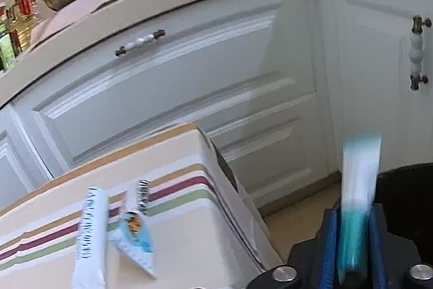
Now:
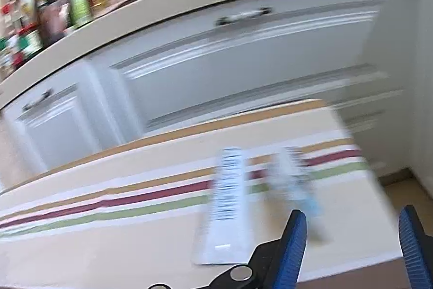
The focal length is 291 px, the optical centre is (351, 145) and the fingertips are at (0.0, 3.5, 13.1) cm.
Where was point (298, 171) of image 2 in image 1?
[140, 207]
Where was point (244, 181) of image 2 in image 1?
[103, 220]
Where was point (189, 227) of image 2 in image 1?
[69, 266]
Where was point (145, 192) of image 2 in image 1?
[45, 235]
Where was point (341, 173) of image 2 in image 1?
[182, 204]
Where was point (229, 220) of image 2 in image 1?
[87, 258]
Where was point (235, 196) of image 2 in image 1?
[90, 236]
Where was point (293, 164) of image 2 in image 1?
[137, 200]
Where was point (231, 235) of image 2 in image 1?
[88, 272]
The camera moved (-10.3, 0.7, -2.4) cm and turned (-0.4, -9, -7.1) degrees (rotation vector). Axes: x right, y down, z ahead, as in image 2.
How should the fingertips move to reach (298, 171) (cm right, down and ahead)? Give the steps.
In image 1: (140, 207)
Lens distortion: too large to triangulate
Depth ≈ 23.0 cm
Right of the camera = (x - centre x) × depth / focal length = (298 - 351) × 23.0 / 291 = -4.2 cm
Down from the camera = (y - centre y) × depth / focal length = (171 - 145) × 23.0 / 291 = 2.1 cm
Offset = (right, down, depth) - fingertips = (-4.2, 2.1, 23.0) - (0.0, 3.5, 13.1) = (-4.2, -1.4, 9.9) cm
Between the fingers? no
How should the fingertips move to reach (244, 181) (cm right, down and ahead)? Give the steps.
In image 1: (103, 220)
Lens distortion: too large to triangulate
Depth ≈ 23.3 cm
Right of the camera ≈ -9.1 cm
Down from the camera ≈ 3.1 cm
Offset = (right, down, depth) - fingertips = (-9.1, 3.1, 23.3) - (0.0, 3.5, 13.1) = (-9.1, -0.4, 10.2) cm
Between the fingers? no
